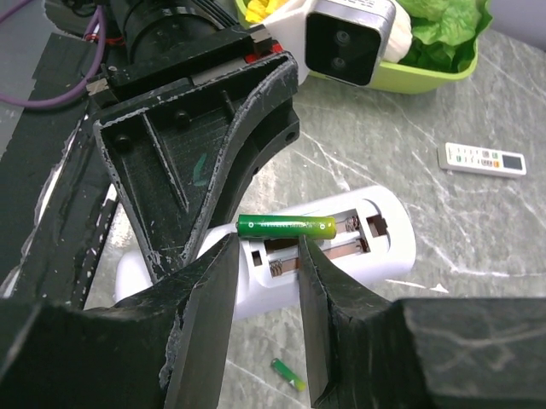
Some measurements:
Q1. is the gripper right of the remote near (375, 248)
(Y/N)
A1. N

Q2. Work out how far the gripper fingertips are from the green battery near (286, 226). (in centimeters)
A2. 1.2 centimeters

